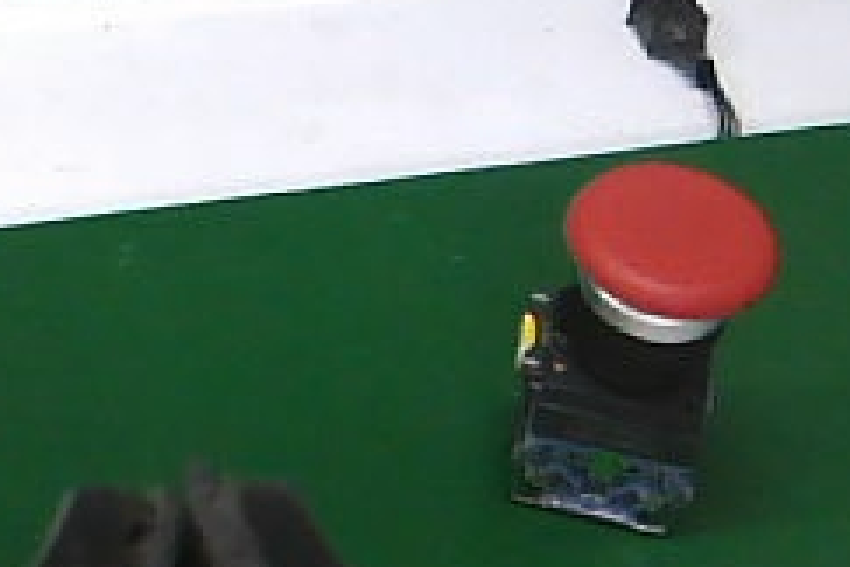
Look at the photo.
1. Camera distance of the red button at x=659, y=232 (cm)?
32.9
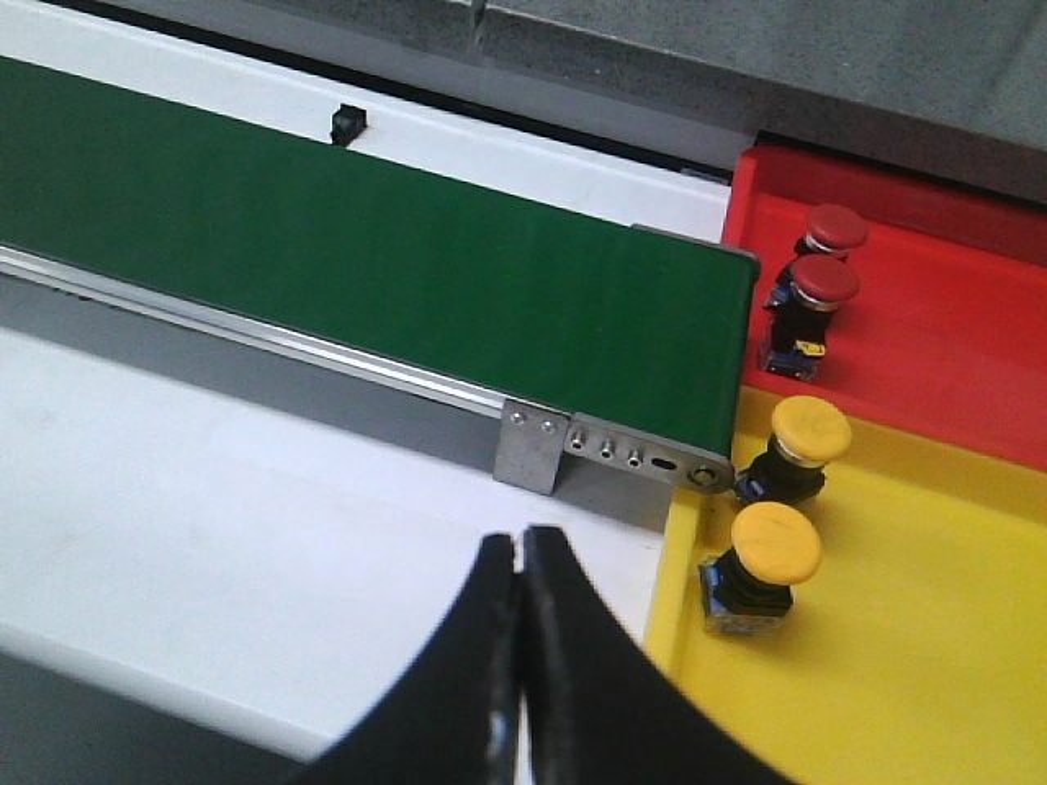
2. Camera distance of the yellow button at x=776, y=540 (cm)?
34.4
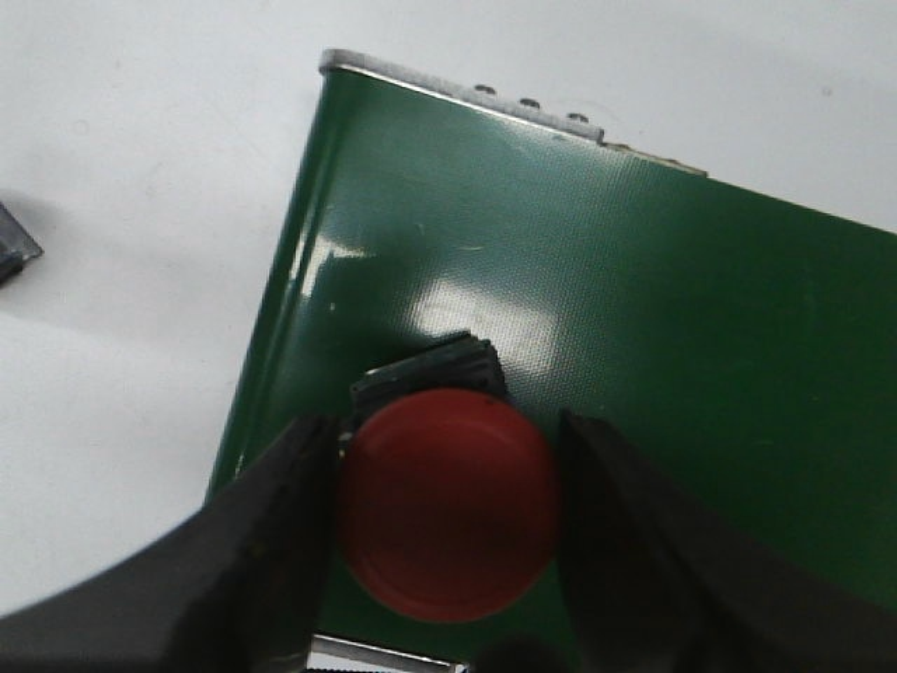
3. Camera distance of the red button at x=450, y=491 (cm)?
11.3
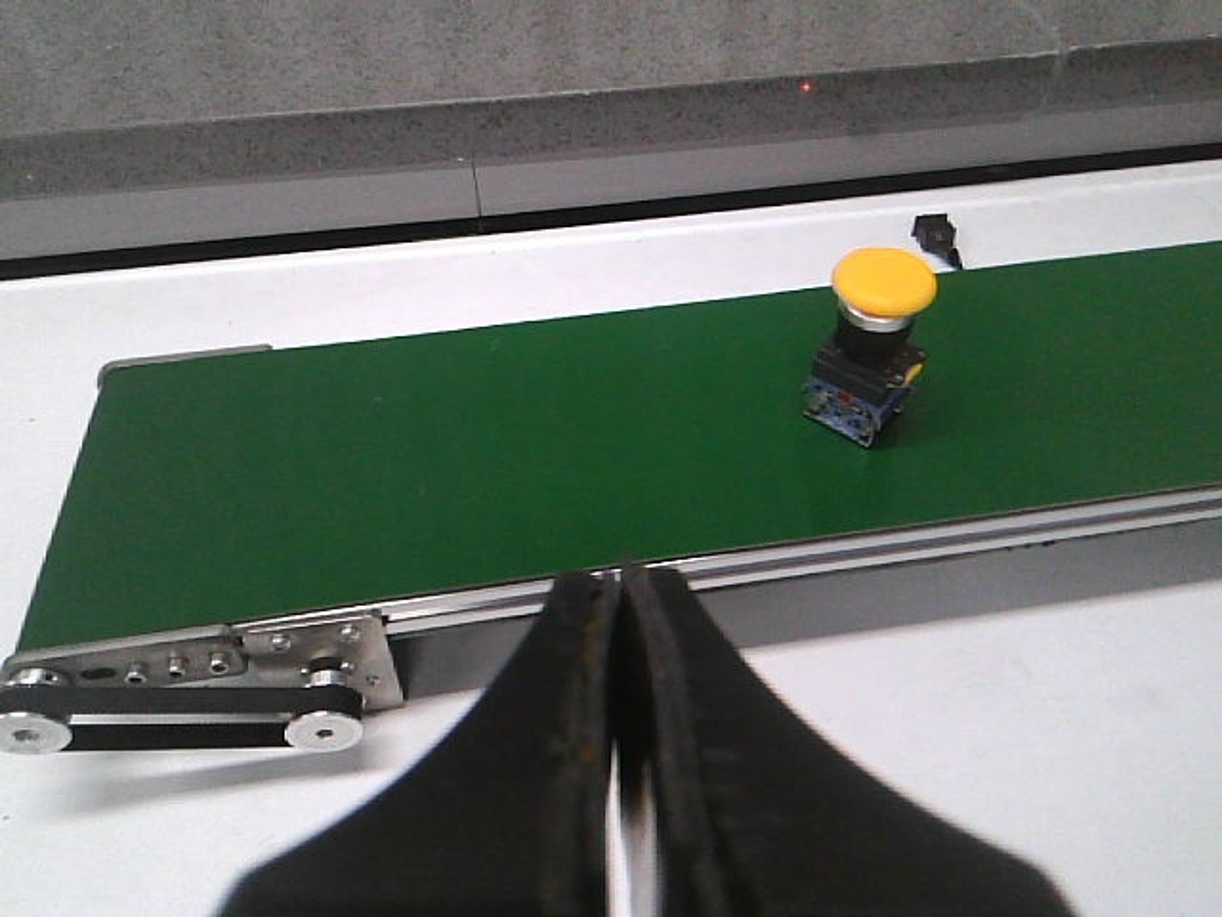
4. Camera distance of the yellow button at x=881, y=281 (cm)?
33.7
